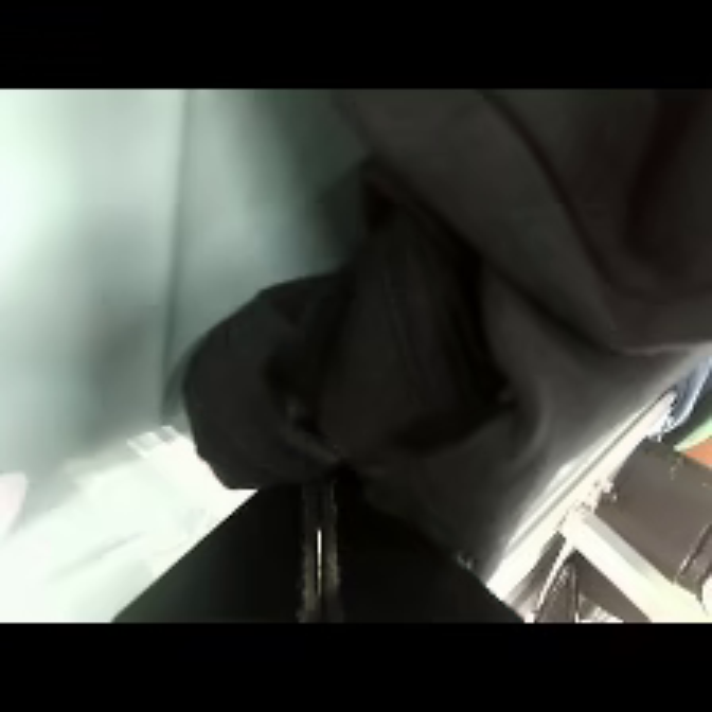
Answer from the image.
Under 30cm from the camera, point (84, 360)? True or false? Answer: true
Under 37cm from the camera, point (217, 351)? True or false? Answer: true
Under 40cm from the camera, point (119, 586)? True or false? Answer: true
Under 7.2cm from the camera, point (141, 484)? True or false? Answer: false
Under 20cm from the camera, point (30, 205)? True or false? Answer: true
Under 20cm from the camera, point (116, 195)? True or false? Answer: true
